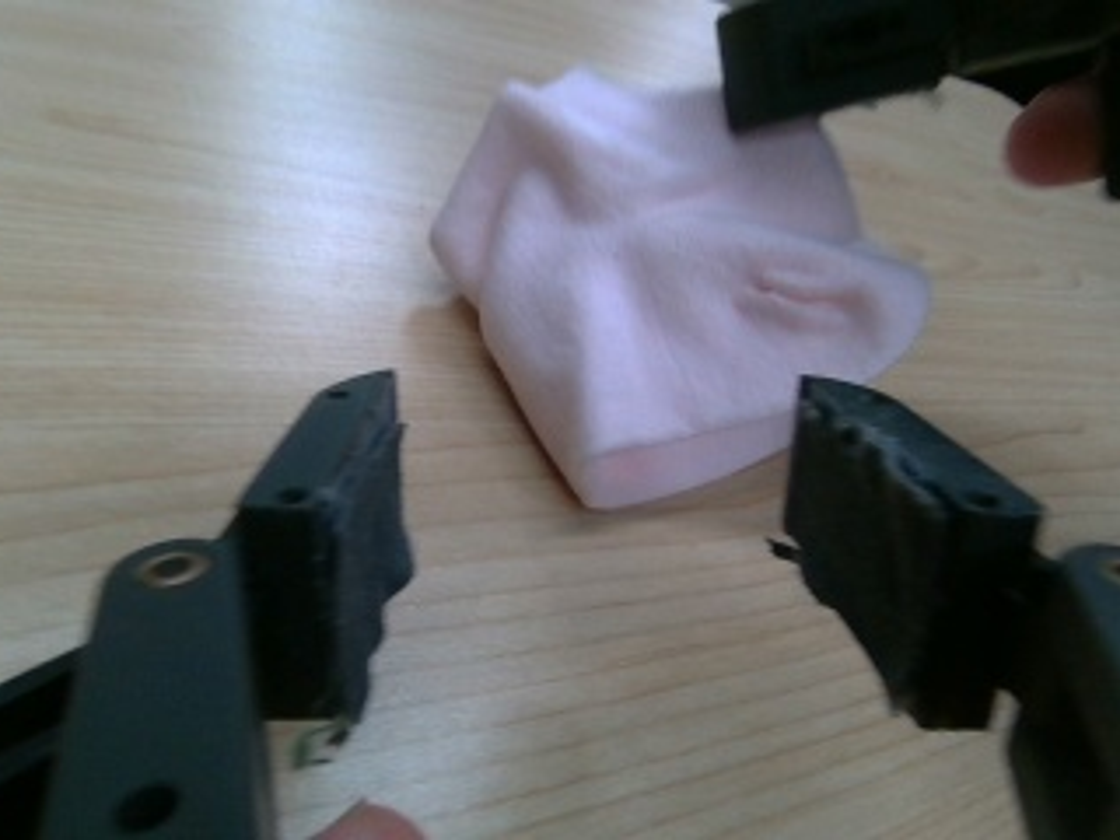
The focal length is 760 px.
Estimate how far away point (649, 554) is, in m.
0.151
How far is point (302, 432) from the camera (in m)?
0.082
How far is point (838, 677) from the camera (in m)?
0.148
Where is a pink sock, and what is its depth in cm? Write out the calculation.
Position in the image: (663, 264)
Edges: (501, 365), (827, 141)
Apparent size = sqrt((827 - 501)^2 + (365 - 141)^2) = 396 px
Actual size: about 8.2 cm
Depth = focal length * actual size / apparent size = 760 * 8.2 / 396 = 15.7 cm
